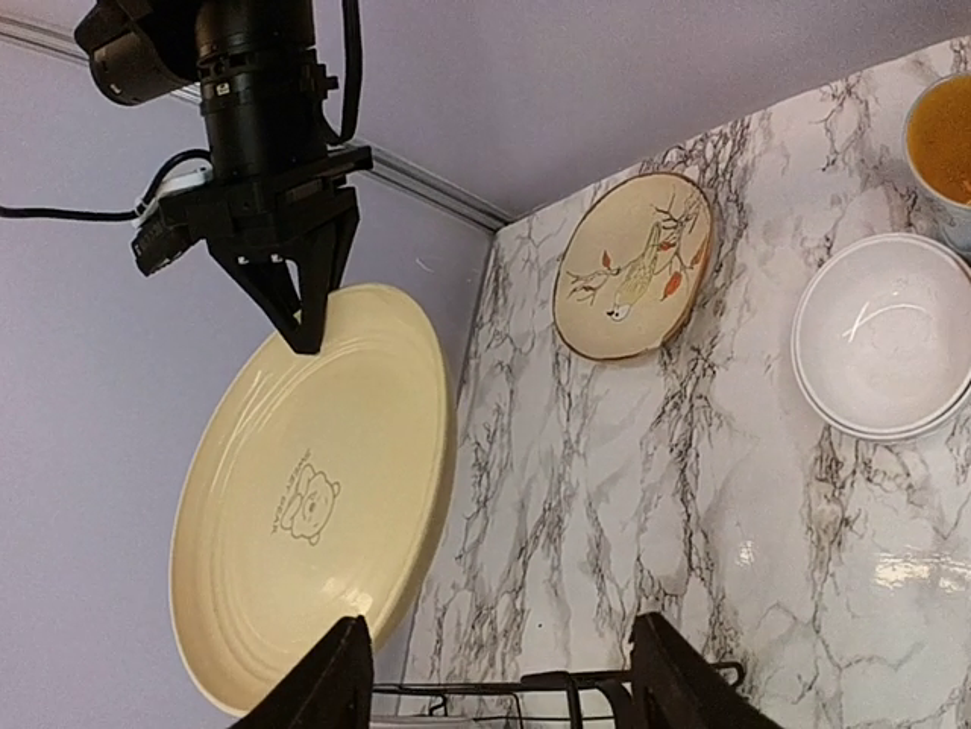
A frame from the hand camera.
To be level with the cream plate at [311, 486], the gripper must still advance 5 inches.
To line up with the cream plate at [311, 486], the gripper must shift left.
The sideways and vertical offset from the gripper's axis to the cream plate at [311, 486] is 3 inches to the left and 2 inches down.
